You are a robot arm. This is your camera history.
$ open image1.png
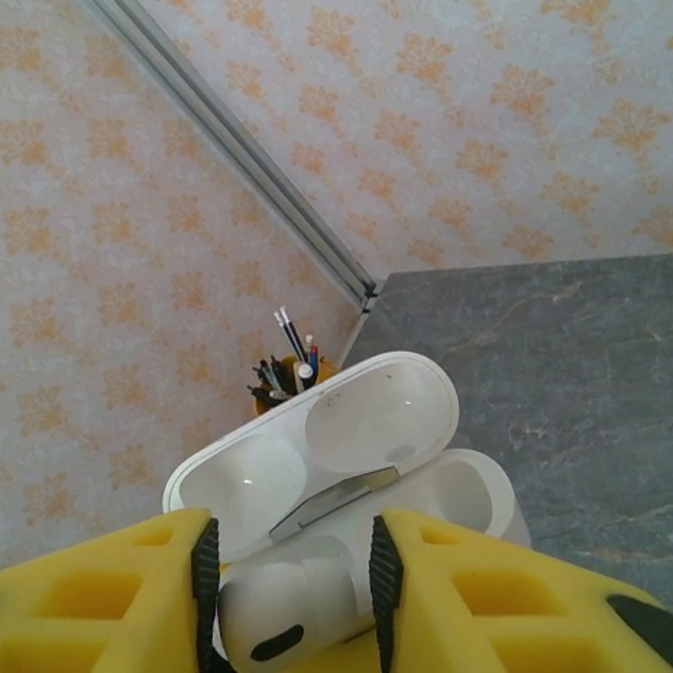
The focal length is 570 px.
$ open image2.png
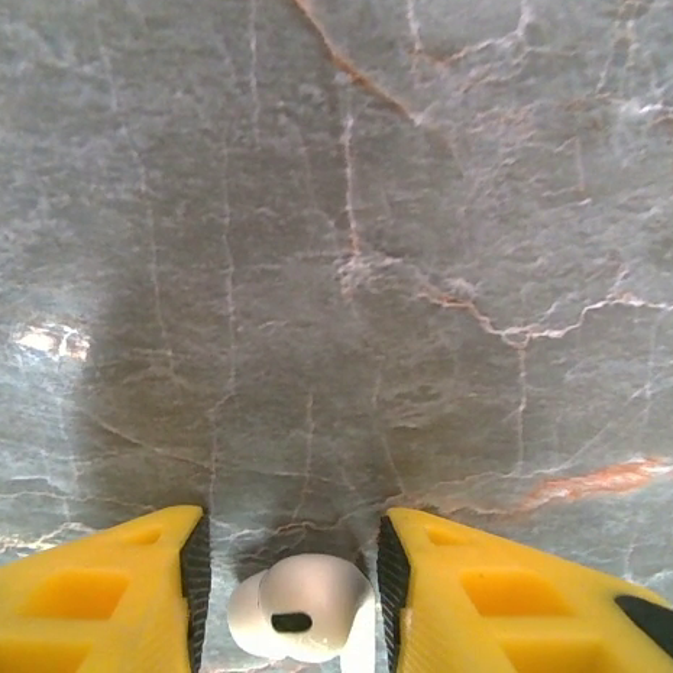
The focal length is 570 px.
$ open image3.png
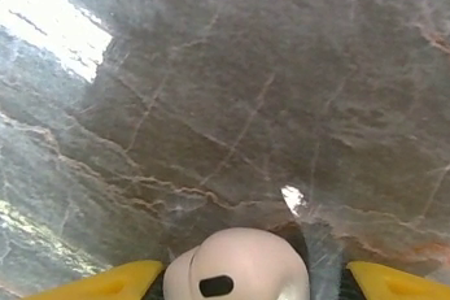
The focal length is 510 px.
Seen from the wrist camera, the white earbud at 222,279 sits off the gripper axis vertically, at 14 mm up.
